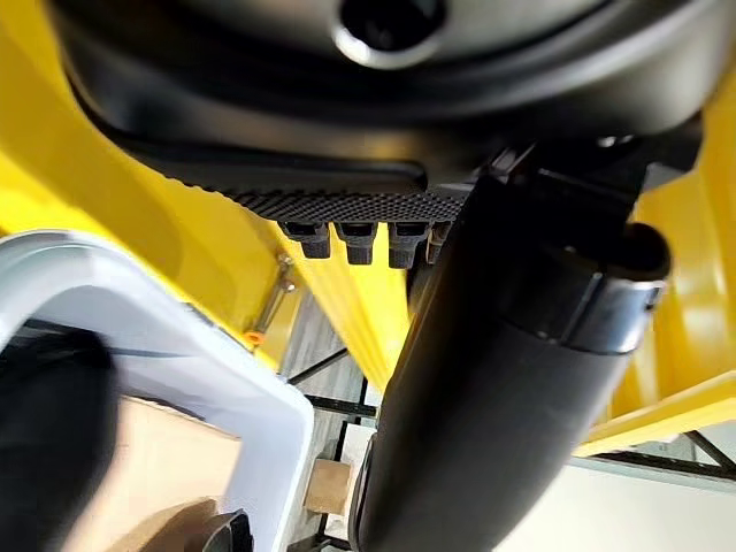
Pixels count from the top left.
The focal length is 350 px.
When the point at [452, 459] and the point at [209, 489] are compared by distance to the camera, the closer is the point at [452, 459].
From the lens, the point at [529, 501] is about 7.1 centimeters away.
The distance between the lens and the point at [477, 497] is 7.0 centimeters.
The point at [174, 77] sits 4.8 centimeters from the camera.
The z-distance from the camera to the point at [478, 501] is 7.0 centimeters.
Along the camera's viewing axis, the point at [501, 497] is 6.9 centimeters out.
